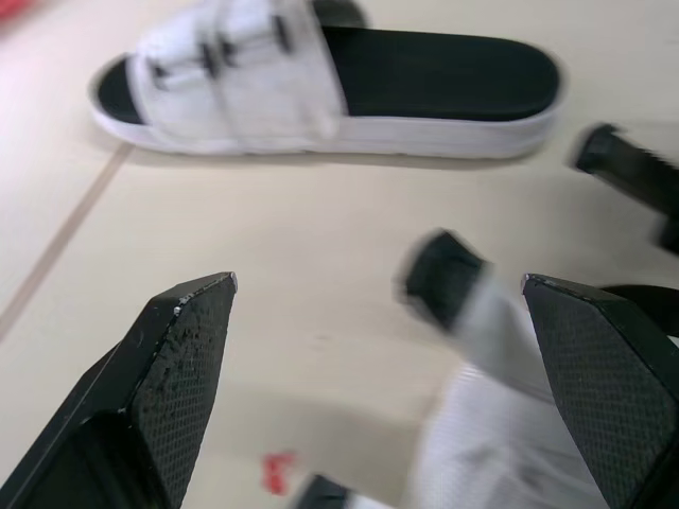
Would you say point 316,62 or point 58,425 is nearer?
point 58,425

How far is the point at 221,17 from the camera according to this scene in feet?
0.596

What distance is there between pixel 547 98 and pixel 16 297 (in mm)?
272

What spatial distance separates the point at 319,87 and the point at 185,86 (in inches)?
2.49

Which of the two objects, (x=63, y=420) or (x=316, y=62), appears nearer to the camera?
(x=63, y=420)

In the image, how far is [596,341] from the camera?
73 mm

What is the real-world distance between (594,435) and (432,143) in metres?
0.156

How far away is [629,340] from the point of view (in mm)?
66

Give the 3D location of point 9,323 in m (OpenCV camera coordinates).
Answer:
(-0.156, 0.034, 0.192)

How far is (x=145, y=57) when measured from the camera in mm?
197

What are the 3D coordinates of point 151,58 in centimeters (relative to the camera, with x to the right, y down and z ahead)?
(-9.0, -9.1, 19.5)

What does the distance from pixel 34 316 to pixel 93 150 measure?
0.348 feet

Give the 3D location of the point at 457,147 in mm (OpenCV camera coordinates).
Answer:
(57, -51, 203)

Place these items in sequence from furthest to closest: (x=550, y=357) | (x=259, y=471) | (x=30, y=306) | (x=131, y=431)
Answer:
(x=30, y=306) > (x=259, y=471) > (x=550, y=357) > (x=131, y=431)

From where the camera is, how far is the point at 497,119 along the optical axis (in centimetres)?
19.0

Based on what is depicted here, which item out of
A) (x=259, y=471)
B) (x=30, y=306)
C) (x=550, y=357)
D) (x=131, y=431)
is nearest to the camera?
(x=131, y=431)

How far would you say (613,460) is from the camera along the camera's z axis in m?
0.068

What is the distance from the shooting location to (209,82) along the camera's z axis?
0.189 metres

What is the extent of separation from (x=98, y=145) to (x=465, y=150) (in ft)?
0.695

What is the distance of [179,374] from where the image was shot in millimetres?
68

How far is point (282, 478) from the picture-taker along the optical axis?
5.44 inches

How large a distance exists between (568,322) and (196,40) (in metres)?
0.185

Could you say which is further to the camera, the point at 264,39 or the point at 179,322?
the point at 264,39
